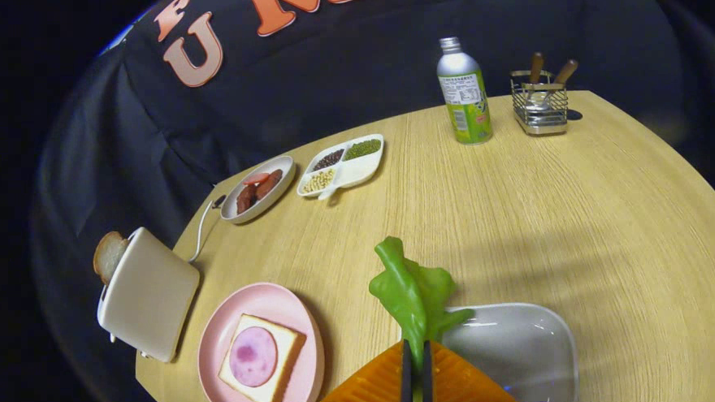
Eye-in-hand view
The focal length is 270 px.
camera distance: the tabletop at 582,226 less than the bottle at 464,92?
Yes
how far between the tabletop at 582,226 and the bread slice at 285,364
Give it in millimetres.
330 mm
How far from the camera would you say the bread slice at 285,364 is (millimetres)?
203 mm
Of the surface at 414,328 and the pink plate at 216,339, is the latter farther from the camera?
Yes
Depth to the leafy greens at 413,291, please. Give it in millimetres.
146 mm
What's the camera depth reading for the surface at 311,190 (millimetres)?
444 mm
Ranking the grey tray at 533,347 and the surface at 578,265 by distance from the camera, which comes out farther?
The surface at 578,265
